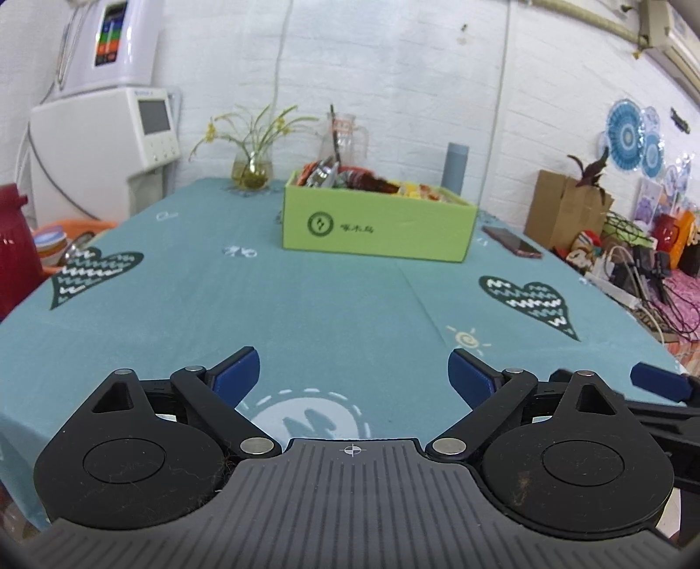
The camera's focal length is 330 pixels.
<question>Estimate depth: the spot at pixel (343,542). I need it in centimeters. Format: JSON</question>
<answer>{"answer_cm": 3.7}</answer>
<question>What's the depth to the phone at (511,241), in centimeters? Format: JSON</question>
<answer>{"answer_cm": 63.2}</answer>
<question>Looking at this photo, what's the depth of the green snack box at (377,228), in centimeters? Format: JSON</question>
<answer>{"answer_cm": 45.7}</answer>
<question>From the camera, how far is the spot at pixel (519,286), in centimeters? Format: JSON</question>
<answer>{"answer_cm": 45.2}</answer>
